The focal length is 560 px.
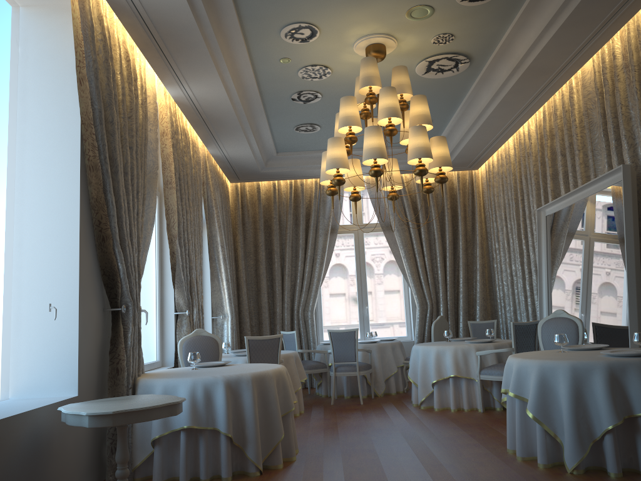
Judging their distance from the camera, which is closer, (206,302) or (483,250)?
(206,302)

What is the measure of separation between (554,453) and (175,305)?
4.77 meters

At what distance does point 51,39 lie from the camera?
4741 mm

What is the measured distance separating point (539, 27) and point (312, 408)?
5677 millimetres

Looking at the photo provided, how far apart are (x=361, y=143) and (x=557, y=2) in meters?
4.75

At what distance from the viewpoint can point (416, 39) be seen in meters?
6.26

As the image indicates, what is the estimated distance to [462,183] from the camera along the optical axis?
11.1 metres

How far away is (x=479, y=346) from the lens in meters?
7.23

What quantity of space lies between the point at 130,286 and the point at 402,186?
331 centimetres

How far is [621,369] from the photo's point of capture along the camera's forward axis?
4.20 meters

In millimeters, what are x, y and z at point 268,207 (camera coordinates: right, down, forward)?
(-1056, -664, 11212)

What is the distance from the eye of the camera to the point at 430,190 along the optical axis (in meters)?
6.31

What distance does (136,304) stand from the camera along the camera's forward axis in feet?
16.7

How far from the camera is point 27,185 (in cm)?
456

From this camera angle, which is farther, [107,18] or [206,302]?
[206,302]

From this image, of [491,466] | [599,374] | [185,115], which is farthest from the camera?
[185,115]

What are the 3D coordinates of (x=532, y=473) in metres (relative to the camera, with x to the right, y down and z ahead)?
(1.63, 1.79, 4.27)

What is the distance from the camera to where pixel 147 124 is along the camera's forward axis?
6.04 metres

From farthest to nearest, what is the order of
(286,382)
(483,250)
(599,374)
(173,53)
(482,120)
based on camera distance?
(483,250), (482,120), (173,53), (286,382), (599,374)

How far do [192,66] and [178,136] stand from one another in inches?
56.5

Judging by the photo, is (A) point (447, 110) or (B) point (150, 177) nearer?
(B) point (150, 177)

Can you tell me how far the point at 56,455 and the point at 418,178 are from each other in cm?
444

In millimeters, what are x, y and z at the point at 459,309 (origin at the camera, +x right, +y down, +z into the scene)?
(2671, 1326, 10645)
